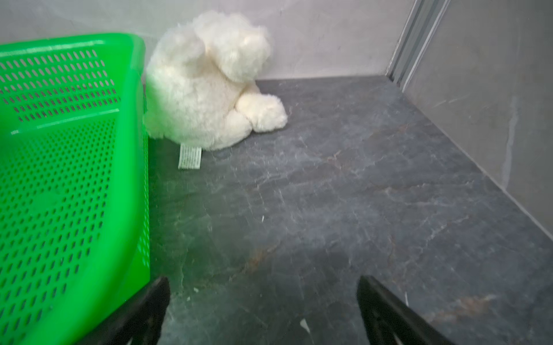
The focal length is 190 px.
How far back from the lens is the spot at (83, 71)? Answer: Approximately 267 mm.
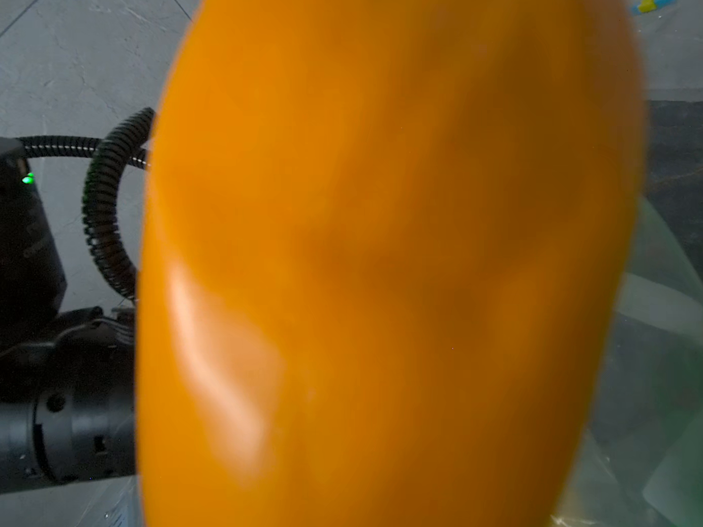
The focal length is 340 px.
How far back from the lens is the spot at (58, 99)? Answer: Approximately 356 mm.
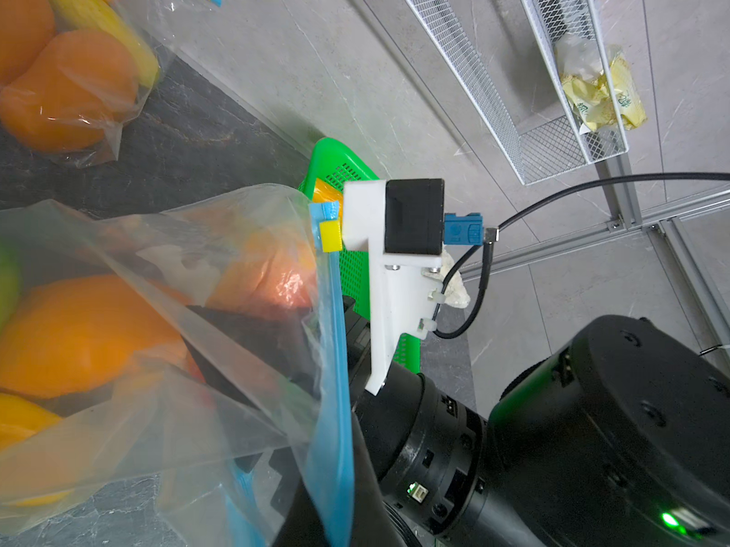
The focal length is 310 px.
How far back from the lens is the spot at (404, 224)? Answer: Approximately 128 mm.
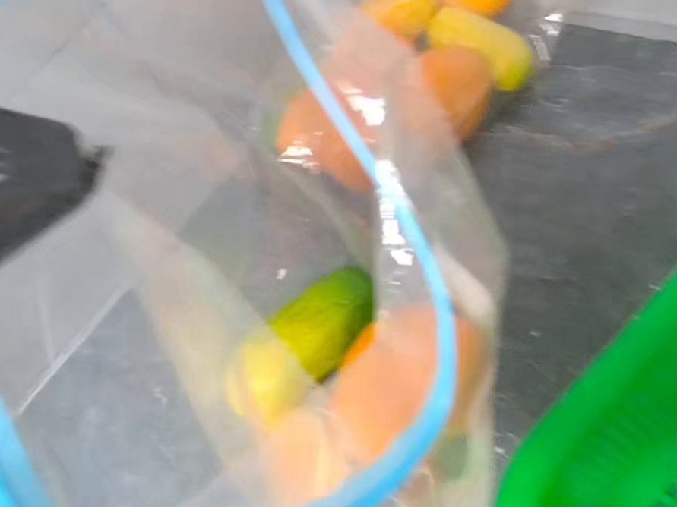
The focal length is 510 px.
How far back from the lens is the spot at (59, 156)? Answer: Approximately 113 mm.
